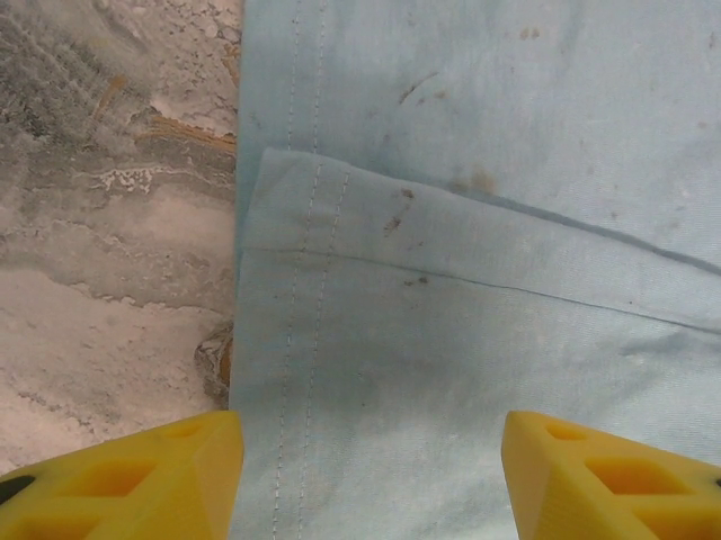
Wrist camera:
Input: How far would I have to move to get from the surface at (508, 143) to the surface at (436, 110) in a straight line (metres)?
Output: Approximately 0.023 m.
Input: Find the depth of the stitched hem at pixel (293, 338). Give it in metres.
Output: Approximately 0.118 m.
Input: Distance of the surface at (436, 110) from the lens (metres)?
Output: Approximately 0.123 m.
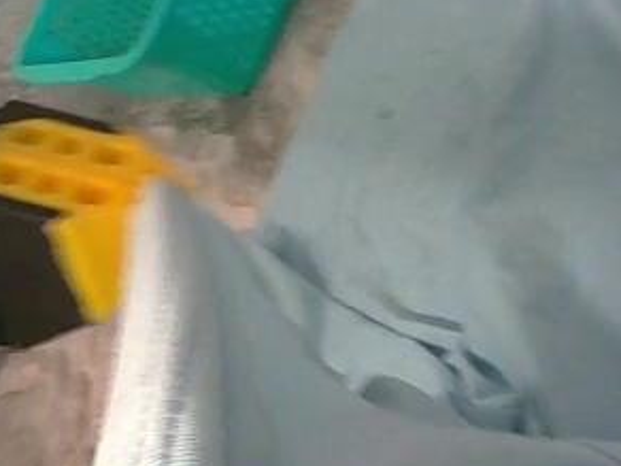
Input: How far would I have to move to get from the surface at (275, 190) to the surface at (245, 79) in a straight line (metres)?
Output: Approximately 0.106 m.
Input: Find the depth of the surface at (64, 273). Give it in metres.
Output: Approximately 0.220 m.
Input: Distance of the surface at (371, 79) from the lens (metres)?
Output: Approximately 0.513 m.
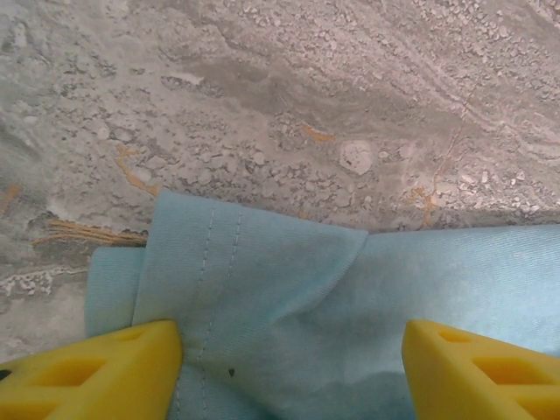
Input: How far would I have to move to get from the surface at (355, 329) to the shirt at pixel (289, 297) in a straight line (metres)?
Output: Approximately 0.023 m.
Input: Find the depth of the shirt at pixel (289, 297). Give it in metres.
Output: Approximately 0.096 m.
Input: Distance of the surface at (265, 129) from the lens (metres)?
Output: Approximately 0.098 m.
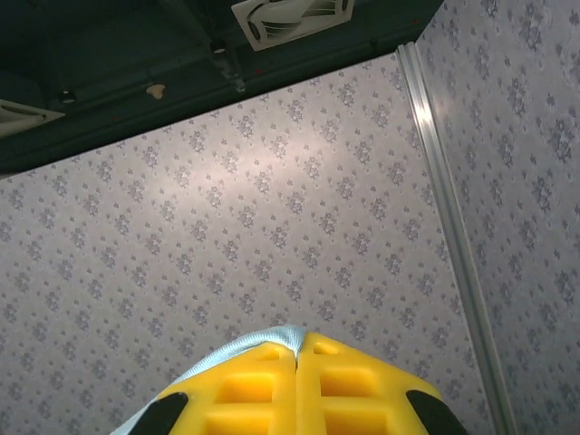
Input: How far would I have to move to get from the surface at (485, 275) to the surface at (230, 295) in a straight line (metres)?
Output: Approximately 0.512 m.
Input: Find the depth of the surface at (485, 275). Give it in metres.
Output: Approximately 0.695 m.
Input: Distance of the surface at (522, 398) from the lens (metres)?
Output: Approximately 0.685 m.
